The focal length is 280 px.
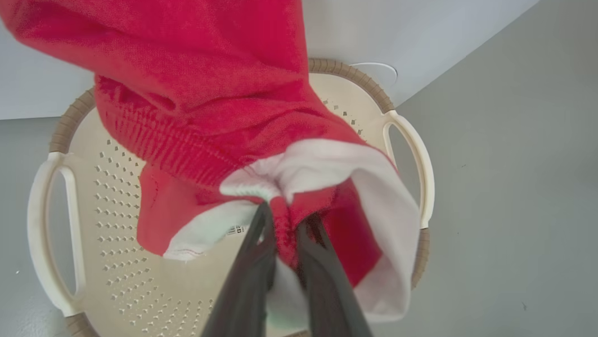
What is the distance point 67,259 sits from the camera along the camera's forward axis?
23.6cm

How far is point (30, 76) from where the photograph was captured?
0.236m

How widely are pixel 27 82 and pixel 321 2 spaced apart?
0.920 feet

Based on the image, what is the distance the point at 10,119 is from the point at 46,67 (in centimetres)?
14.5

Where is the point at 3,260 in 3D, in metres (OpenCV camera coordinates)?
(-0.328, 0.100, 0.269)

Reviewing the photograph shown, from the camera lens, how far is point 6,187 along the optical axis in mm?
286

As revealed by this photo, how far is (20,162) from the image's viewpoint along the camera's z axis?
0.971ft

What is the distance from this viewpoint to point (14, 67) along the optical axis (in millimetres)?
221

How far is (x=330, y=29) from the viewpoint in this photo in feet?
0.820

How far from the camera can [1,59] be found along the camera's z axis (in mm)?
207

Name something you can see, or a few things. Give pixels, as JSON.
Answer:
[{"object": "basket", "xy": [111, 236]}, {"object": "clothes", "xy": [241, 136]}]

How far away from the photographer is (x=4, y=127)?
298mm

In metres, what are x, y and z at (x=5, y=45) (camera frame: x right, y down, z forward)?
(-0.226, -0.096, 0.194)
